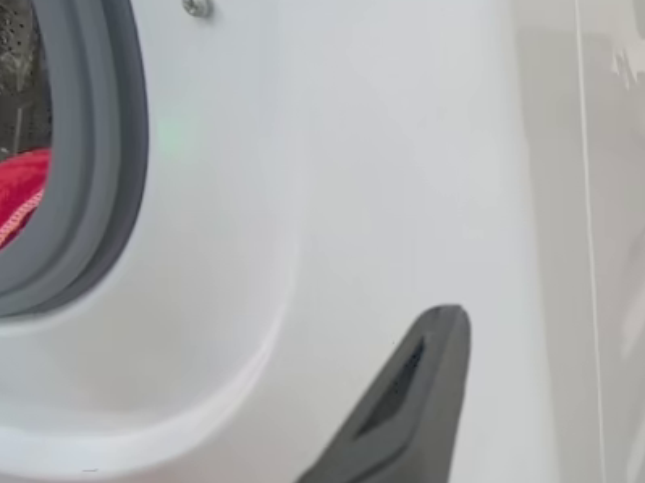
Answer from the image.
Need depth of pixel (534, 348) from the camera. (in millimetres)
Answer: 239 millimetres or so.
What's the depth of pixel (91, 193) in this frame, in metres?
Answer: About 0.323 metres from the camera.
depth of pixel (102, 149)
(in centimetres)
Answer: Looks like 30.7 centimetres.
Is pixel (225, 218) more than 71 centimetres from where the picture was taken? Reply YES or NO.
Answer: NO
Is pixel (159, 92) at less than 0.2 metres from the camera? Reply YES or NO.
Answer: NO
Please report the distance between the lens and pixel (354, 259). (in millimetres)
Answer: Looks like 254 millimetres.
